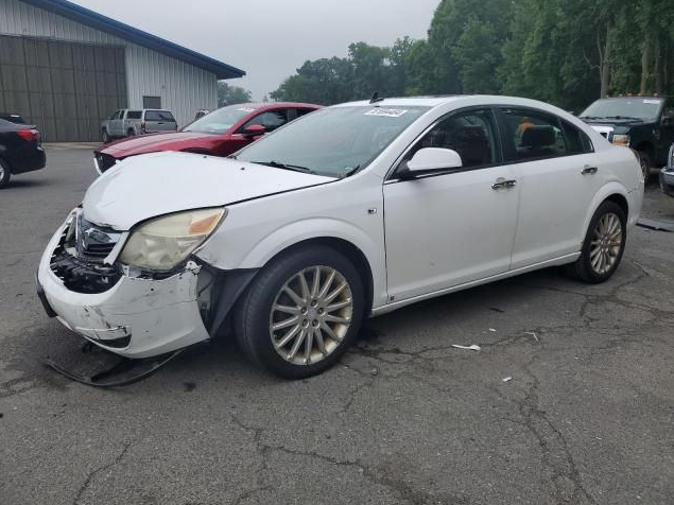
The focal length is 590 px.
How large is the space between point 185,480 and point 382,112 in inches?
109

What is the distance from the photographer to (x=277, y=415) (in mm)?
2995

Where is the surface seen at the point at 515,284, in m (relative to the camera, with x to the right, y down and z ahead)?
(1.58, 0.29, 5.22)

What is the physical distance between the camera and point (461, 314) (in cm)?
445

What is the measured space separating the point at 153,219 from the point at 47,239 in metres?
4.50

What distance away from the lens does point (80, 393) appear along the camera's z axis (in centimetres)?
317

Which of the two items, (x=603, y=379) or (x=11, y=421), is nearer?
(x=11, y=421)

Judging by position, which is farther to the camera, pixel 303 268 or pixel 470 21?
pixel 470 21

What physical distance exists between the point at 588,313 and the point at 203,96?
1198 inches

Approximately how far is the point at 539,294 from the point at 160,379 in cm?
317

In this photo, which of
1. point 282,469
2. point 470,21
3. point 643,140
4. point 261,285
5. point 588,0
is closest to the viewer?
point 282,469

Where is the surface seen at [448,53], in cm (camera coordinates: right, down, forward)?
(1240, -2214, 6541)

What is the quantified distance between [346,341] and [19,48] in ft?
97.5

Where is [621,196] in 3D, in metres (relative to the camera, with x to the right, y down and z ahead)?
(2.50, -0.49, 5.18)

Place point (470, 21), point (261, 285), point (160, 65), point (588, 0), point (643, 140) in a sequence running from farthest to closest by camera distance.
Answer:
1. point (470, 21)
2. point (160, 65)
3. point (588, 0)
4. point (643, 140)
5. point (261, 285)

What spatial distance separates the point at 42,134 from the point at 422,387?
3026cm

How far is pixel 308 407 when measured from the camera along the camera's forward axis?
3074 millimetres

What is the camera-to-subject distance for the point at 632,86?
94.8ft

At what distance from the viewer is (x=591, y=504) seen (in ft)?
7.75

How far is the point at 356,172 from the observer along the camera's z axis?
355 cm

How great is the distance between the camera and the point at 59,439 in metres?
2.75

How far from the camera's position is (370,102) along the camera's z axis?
458 centimetres
